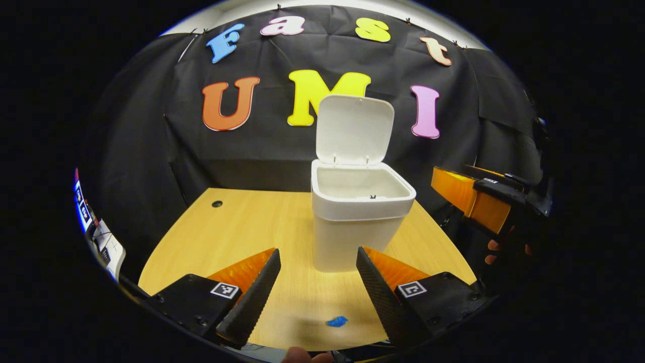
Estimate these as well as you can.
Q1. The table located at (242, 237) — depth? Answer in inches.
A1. Roughly 16.5 inches

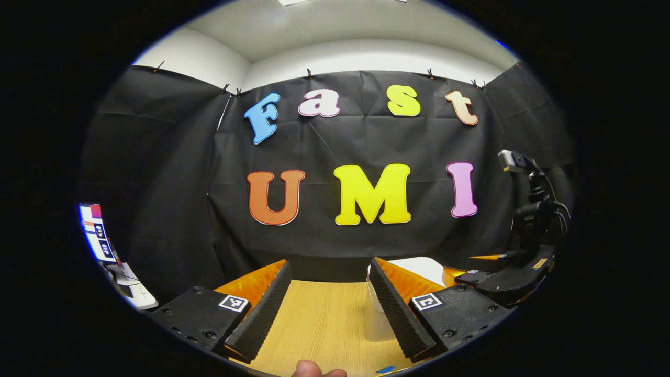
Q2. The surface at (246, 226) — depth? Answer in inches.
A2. Roughly 27.3 inches

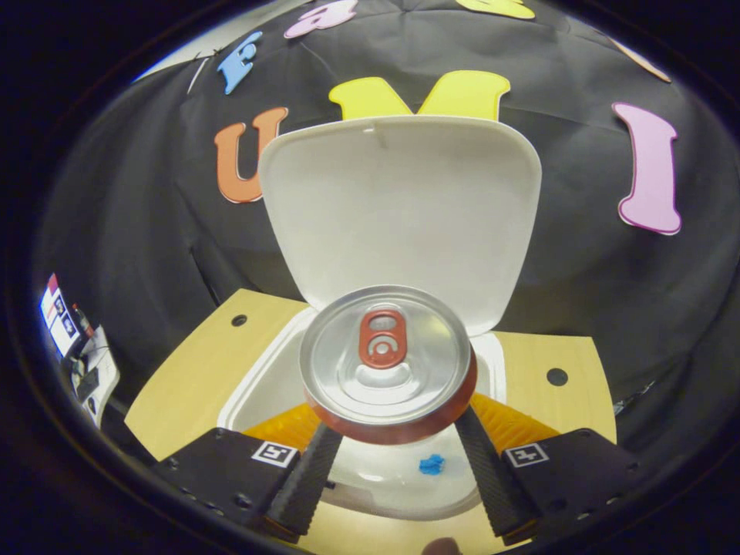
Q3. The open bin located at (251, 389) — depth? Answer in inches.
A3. Roughly 6.5 inches

